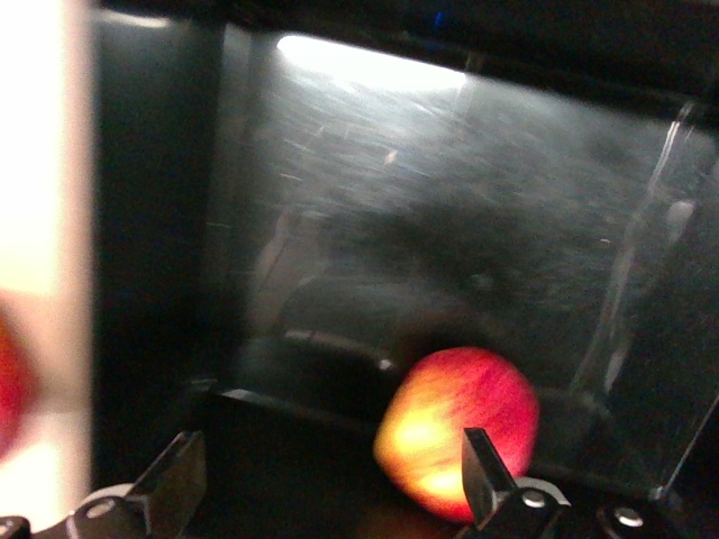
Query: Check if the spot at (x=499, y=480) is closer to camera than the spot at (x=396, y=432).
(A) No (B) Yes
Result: B
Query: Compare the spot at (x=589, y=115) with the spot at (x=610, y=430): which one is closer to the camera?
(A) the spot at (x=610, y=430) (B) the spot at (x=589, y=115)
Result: B
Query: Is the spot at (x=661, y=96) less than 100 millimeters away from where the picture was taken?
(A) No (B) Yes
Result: A
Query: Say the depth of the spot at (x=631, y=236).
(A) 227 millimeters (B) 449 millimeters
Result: A
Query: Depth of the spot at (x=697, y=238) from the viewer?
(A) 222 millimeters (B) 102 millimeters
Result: A
